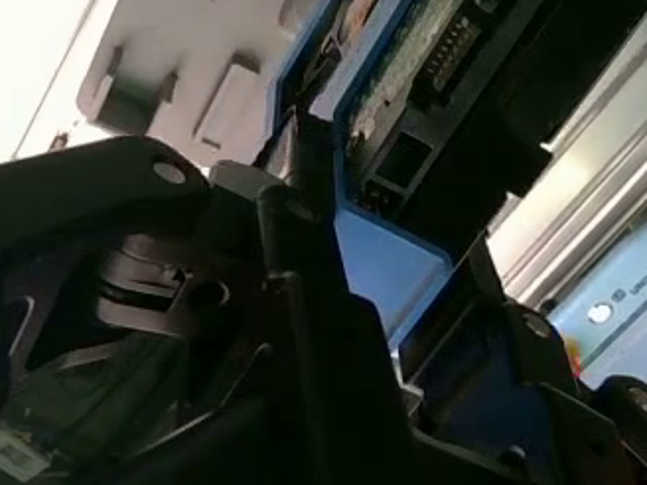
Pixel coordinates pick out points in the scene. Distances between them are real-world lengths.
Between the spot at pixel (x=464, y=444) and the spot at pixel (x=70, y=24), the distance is 15.7 in.
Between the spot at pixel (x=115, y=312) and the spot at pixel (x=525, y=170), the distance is 2.7 in.
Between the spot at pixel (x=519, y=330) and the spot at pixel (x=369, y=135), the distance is 1.7 in.
